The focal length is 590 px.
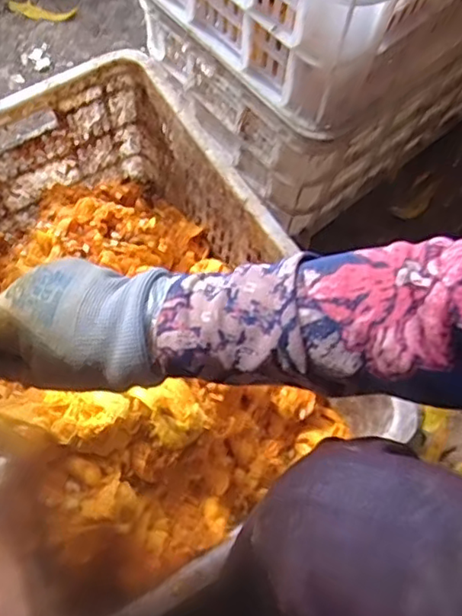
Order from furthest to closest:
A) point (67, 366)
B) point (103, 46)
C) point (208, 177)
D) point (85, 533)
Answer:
point (103, 46) → point (208, 177) → point (85, 533) → point (67, 366)

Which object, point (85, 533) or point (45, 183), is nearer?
point (85, 533)

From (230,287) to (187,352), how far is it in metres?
0.045

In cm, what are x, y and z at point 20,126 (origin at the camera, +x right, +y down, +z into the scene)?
(-25.5, -21.9, 67.0)

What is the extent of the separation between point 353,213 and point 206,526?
569 mm

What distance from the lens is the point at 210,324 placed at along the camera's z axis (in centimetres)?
33.5

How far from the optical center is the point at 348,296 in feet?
1.086

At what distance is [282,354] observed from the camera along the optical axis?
33.6 cm

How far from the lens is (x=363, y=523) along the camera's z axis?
31.9 centimetres

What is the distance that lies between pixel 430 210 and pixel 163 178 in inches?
16.95

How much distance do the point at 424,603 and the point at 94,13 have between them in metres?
1.073

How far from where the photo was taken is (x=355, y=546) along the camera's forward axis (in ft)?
1.044

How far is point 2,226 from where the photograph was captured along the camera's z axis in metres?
0.817

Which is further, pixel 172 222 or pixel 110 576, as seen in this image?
pixel 172 222

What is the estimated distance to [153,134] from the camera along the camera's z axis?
764 mm

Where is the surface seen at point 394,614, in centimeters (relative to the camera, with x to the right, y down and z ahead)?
(7.5, 14.1, 31.1)

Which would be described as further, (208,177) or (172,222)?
(172,222)

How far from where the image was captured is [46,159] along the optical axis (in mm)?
745

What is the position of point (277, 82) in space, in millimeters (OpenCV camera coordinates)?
(49, -241, 612)

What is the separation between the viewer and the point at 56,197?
760 millimetres

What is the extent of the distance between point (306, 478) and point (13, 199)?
0.597 metres

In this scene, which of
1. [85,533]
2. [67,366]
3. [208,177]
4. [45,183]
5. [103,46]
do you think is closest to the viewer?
[67,366]

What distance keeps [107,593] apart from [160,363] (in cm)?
25.0
